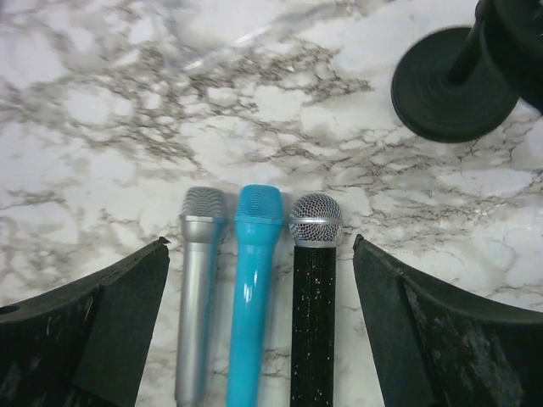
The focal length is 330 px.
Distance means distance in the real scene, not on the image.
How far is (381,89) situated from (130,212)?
312mm

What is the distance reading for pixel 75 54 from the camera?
447 mm

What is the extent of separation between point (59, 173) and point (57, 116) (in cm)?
7.9

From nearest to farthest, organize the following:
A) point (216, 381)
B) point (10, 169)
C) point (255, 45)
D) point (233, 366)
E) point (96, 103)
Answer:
point (233, 366) < point (216, 381) < point (255, 45) < point (96, 103) < point (10, 169)

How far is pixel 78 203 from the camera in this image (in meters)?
0.417

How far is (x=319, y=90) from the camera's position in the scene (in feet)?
1.148

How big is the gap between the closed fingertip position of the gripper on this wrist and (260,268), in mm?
167

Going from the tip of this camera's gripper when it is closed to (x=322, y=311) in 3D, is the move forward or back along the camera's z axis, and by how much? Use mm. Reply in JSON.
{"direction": "forward", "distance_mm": 140}

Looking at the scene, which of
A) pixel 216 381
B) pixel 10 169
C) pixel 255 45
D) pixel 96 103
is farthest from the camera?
pixel 10 169

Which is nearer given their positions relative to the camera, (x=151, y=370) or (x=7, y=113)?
(x=151, y=370)

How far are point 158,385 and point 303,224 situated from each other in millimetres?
246

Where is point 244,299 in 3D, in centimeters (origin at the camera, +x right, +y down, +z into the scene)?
(-2.7, 8.8, 31.0)

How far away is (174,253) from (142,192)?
0.281 ft

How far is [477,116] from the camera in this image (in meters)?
0.296

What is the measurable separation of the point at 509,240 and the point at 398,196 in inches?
3.96

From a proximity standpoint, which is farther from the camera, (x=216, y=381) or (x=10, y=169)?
(x=10, y=169)

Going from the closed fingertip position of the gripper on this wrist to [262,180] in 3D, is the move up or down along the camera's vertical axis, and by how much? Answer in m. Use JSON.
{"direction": "up", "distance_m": 0.046}

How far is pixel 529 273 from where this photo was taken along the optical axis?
0.283 metres

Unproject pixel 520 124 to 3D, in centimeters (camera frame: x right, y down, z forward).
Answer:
(22.2, -7.3, 29.7)

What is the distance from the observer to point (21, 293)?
0.426 meters

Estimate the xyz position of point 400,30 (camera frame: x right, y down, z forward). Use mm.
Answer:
(128, -177, 335)

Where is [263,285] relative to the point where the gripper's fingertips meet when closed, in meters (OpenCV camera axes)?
(-0.004, 0.055, 0.164)

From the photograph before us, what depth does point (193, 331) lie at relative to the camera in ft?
1.065

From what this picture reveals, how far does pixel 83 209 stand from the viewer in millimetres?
414

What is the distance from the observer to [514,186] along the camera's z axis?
29.2cm

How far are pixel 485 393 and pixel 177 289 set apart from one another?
34.4cm

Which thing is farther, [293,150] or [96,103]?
[96,103]
